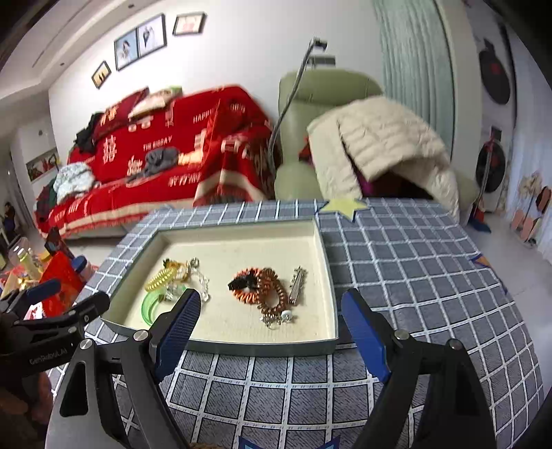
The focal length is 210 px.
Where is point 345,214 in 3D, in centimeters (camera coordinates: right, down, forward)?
(14.9, -4.3, 40.2)

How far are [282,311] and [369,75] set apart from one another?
1.93 m

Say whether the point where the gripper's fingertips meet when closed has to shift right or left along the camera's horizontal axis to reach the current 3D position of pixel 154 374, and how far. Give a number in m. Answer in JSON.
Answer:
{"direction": "left", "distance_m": 0.043}

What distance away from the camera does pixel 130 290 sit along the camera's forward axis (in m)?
0.27

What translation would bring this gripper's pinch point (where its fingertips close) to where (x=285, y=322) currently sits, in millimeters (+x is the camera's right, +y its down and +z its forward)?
(16, 61, 97)

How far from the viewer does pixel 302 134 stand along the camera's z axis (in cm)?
107.4

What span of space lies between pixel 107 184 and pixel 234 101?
129.8cm

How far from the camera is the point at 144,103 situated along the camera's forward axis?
1305 millimetres

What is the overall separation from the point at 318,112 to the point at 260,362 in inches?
49.51

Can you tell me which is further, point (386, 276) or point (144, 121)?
point (144, 121)

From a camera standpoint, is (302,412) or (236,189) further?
(236,189)

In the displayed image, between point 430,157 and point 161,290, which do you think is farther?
point 430,157

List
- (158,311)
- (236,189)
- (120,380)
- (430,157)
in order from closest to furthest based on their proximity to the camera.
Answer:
(120,380)
(158,311)
(430,157)
(236,189)

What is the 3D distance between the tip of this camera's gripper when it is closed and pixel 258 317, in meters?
0.12

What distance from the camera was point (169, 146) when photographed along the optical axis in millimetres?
1447

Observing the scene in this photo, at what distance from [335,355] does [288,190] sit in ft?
1.88

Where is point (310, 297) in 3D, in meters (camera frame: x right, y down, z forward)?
(0.050, 0.076, 0.251)

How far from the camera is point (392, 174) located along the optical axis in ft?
1.94

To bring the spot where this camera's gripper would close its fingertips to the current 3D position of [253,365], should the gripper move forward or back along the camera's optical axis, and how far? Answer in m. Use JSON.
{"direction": "forward", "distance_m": 0.057}

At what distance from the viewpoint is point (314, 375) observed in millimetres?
171

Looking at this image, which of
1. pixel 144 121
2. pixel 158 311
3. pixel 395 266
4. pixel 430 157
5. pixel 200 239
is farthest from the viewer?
pixel 144 121

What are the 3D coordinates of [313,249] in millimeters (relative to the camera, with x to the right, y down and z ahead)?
(66, 21, 324)

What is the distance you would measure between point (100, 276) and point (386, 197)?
794 mm

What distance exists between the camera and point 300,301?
9.77 inches

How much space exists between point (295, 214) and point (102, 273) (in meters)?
0.41

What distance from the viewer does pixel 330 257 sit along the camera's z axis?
12.11 inches

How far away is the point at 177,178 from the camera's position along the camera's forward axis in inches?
42.09
